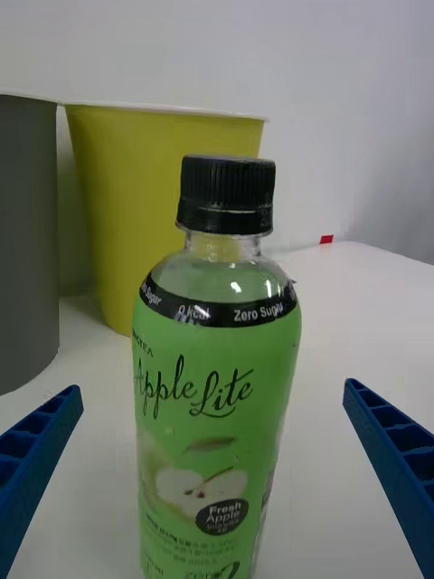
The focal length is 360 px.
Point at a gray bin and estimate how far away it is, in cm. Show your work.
Location: (29, 260)
Endpoints: (29, 99), (29, 380)
Size in the image = 380 − 99 = 281 px
Actual size ≈ 22.5 cm
Depth = focal length × actual size / size in the image = 360 × 22.5 / 281 = 28.8 cm
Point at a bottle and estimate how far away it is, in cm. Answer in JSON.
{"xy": [216, 342], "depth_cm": 10.5}
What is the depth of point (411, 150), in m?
0.796
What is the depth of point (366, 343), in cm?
40.9
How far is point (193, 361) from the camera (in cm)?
10.7
